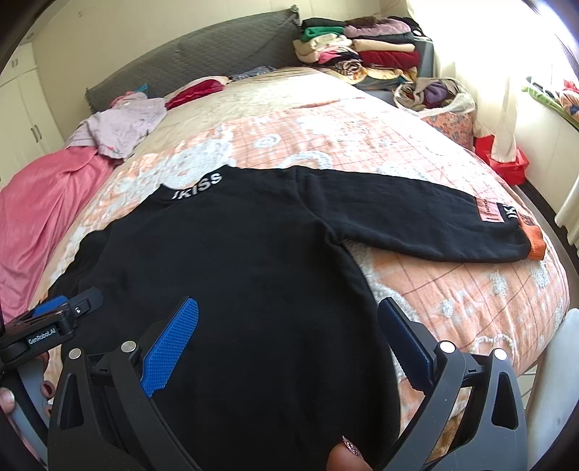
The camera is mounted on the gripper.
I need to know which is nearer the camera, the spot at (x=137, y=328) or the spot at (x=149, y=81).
spot at (x=137, y=328)
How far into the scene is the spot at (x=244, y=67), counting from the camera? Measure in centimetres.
145.7
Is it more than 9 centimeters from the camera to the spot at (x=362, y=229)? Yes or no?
yes
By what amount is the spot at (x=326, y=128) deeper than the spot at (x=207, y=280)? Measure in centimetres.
22.3
